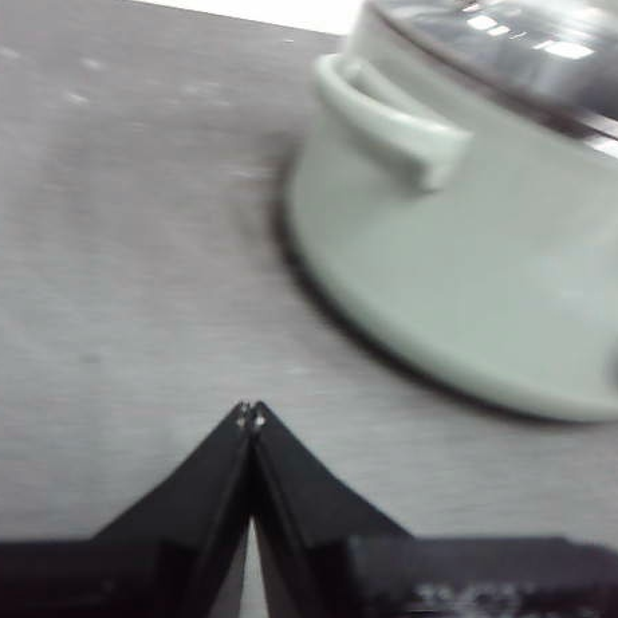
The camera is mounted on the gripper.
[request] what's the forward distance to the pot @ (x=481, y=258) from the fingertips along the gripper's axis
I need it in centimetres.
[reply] 11.5 centimetres
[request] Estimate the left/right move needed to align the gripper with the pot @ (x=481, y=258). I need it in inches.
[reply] right 3.6 inches
